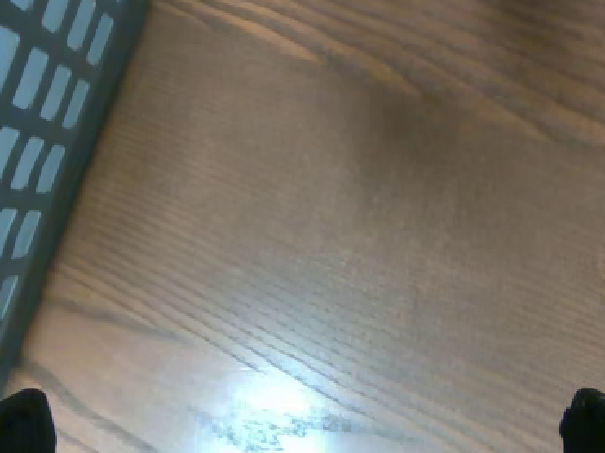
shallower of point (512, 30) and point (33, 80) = point (33, 80)
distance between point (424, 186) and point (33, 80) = 203 mm
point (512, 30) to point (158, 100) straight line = 210 mm
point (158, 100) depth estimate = 322 mm
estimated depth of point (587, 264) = 285 mm
